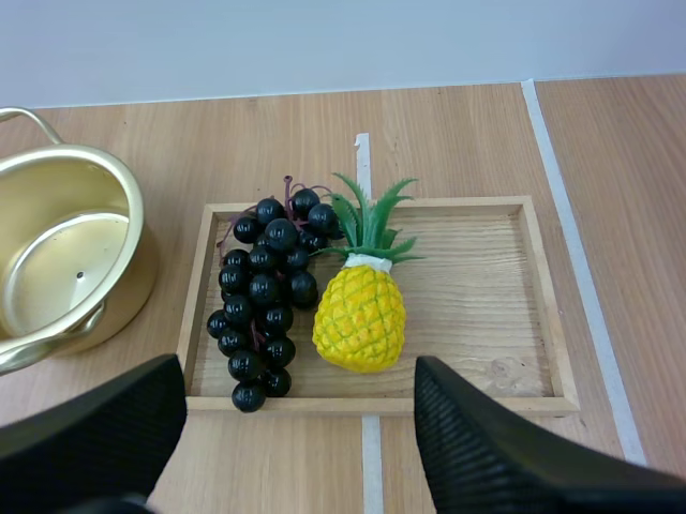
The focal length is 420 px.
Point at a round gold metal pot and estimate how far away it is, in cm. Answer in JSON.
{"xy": [77, 246], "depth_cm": 35.1}
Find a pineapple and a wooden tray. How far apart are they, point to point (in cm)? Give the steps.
Pineapple: pixel (358, 336), depth: about 23.9 cm
Wooden tray: pixel (479, 297), depth: about 30.5 cm
Difference across the image: about 9.2 cm
Depth difference = 30.5 - 23.9 = 6.6 cm
Distance = sqrt(difference across the image^2 + depth difference^2) = sqrt(9.2^2 + 6.6^2) = 11.3 cm
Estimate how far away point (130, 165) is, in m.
0.397
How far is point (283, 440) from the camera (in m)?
0.278
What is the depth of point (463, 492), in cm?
7.9
